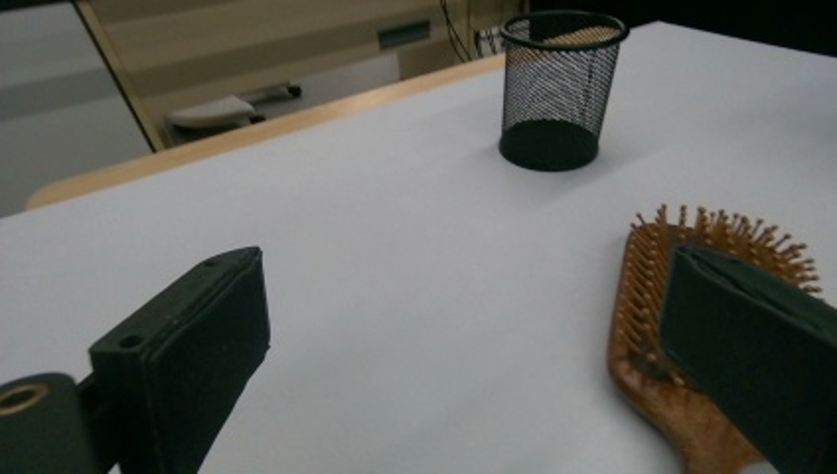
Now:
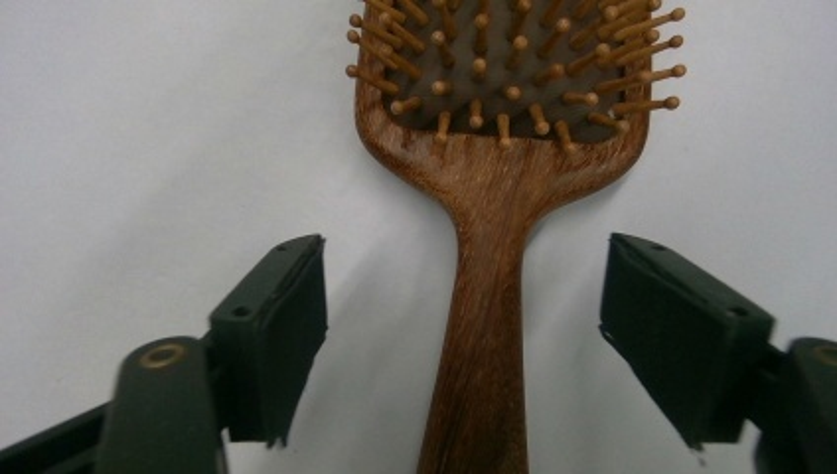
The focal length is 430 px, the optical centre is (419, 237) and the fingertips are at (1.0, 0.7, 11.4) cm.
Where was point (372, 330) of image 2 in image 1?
out of view
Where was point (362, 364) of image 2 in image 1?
out of view
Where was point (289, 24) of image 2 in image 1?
[557, 303]
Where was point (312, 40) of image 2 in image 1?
[569, 316]
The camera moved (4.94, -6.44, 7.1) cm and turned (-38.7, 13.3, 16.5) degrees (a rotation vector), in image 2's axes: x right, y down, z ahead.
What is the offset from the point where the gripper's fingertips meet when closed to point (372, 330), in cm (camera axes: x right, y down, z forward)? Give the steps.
Same point in image 1: out of view, so can't triangulate
Estimated depth: about 12.3 cm
Right of the camera = (x - centre x) * depth / focal length = (372 - 419) * 12.3 / 430 = -1.3 cm
Down from the camera = (y - centre y) * depth / focal length = (330 - 237) * 12.3 / 430 = 2.7 cm
Offset = (right, down, depth) - fingertips = (-1.3, 2.7, 12.3) - (1.0, 0.7, 11.4) = (-2.3, 2.0, 0.9) cm
Would closing now pinch that exact spot? no
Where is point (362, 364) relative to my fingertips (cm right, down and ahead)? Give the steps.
Same point in image 1: out of view, so can't triangulate
Estimated depth: about 12.2 cm
Right of the camera = (x - centre x) * depth / focal length = (362 - 419) * 12.2 / 430 = -1.6 cm
Down from the camera = (y - centre y) * depth / focal length = (364 - 237) * 12.2 / 430 = 3.6 cm
Offset = (right, down, depth) - fingertips = (-1.6, 3.6, 12.2) - (1.0, 0.7, 11.4) = (-2.6, 2.9, 0.8) cm
Would closing now pinch that exact spot? no
